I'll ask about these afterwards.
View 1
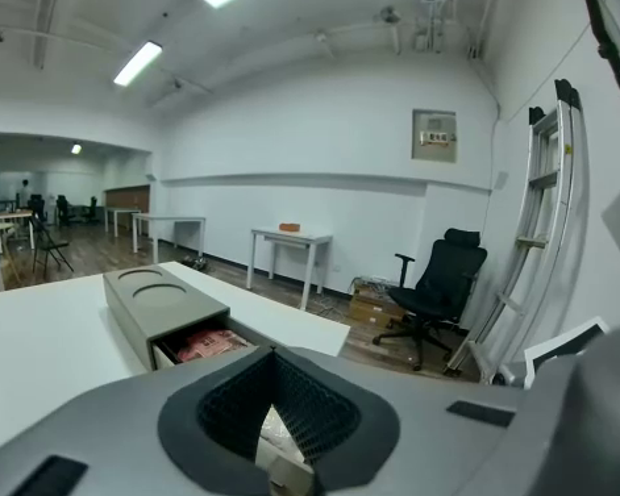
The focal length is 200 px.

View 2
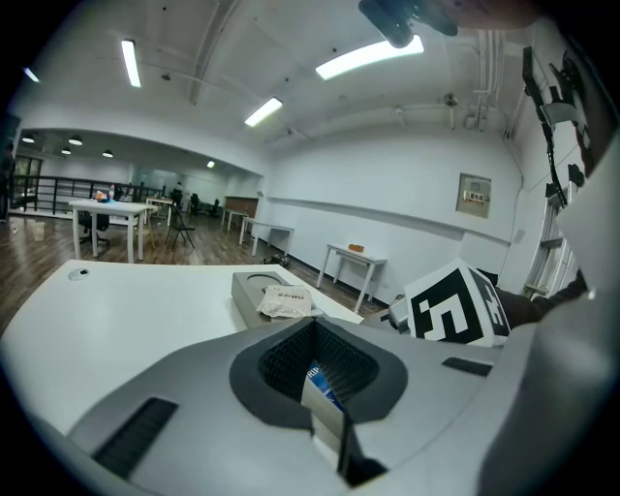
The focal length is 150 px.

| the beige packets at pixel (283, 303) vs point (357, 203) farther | Point (357, 203). |
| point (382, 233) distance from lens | 2.21 m. |
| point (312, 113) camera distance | 2.44 m. |
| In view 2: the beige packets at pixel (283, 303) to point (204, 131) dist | 4.76 m. |
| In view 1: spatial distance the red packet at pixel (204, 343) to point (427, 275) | 2.04 m. |
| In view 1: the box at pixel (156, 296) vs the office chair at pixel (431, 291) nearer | The box. |
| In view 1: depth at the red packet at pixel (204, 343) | 0.20 m. |
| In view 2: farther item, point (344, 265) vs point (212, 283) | Point (344, 265). |
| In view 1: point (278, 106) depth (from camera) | 2.37 m. |
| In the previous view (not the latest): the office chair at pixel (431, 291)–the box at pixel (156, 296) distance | 1.98 m. |
